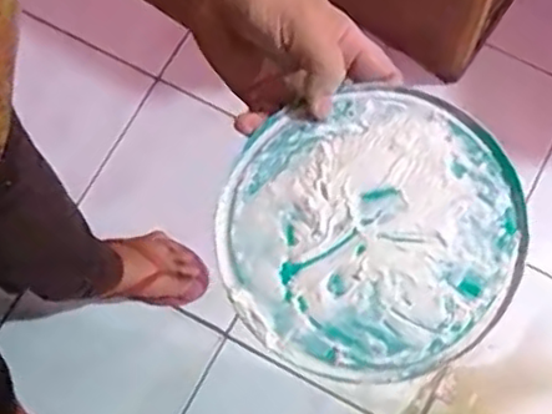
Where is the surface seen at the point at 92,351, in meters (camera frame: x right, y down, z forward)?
(-0.258, 0.203, 1.075)

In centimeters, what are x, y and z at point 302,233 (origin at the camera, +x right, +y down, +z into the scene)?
(1.4, 1.4, 39.5)

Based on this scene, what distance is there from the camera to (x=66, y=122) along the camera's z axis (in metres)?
1.104

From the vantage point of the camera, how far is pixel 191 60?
110.3 cm

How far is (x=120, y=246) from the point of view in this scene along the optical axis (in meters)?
1.064

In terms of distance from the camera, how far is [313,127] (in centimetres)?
41.1

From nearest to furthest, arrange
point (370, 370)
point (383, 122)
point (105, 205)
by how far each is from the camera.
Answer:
1. point (370, 370)
2. point (383, 122)
3. point (105, 205)

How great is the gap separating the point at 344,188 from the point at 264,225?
4.6 centimetres

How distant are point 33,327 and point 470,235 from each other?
840mm

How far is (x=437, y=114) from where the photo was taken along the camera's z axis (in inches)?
15.93

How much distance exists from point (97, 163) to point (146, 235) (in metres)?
0.127

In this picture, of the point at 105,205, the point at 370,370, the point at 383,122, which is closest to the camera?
the point at 370,370

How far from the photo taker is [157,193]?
1113 millimetres

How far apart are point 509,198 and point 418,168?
49mm

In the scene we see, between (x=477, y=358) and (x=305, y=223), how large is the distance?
742 mm

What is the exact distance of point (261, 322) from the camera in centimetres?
38.1

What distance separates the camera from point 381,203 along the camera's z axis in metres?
0.391

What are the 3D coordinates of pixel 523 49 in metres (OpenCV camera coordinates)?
(0.447, -0.284, 1.342)

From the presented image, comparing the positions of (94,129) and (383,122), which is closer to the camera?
(383,122)

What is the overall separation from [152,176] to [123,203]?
0.062 m

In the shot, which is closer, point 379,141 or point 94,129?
point 379,141

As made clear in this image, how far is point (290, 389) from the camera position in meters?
1.024

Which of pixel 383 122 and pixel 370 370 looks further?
pixel 383 122
